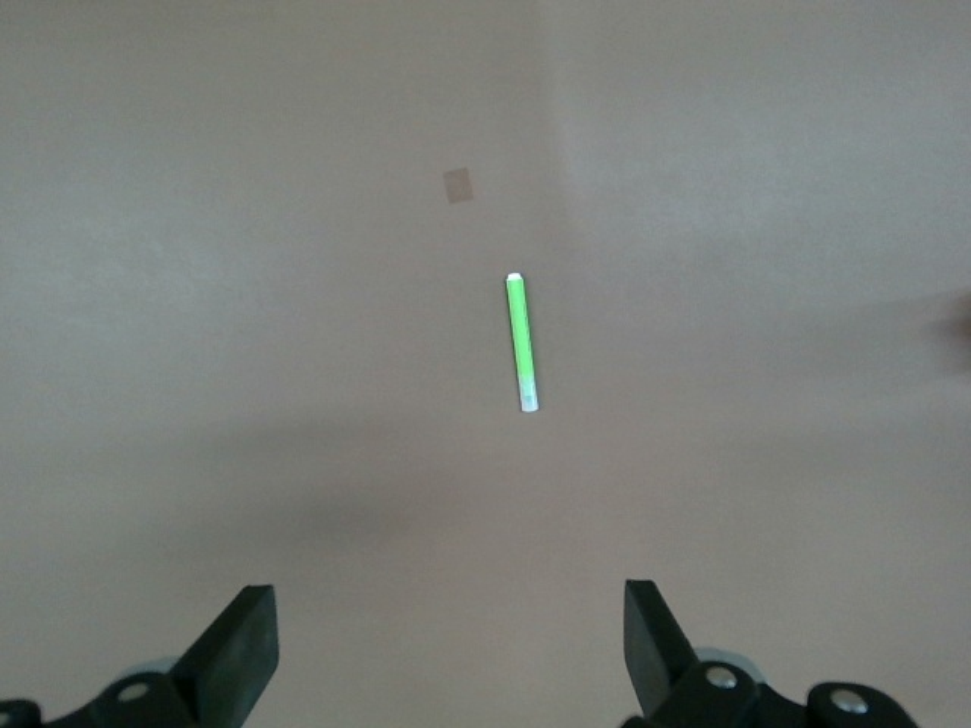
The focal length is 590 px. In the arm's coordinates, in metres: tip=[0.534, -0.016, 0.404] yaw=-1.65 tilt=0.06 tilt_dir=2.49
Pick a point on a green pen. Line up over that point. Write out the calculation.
Green pen: pixel (513, 281)
Spot straight below the gripper: (492, 377)
Error right in the image ≈ 0.022 m
Error up in the image ≈ 0.091 m
Image right, in the arm's axes = (cos(yaw), sin(yaw)) = (cos(-1.65), sin(-1.65)) = (-0.079, -0.997)
Image up, in the arm's axes = (-sin(yaw), cos(yaw)) = (0.997, -0.079)
Move = error right * image right + error up * image up = 0.022 * (-0.079, -0.997) + 0.091 * (0.997, -0.079) = (0.089, -0.029) m
New position = tip + move = (0.534, -0.016) + (0.089, -0.029) = (0.623, -0.045) m
Length of the move = sqrt(0.089^2 + (-0.029)^2) = 0.094 m
Lined up before the move (within 0.02 m)? 0.094 >= 0.02, so no
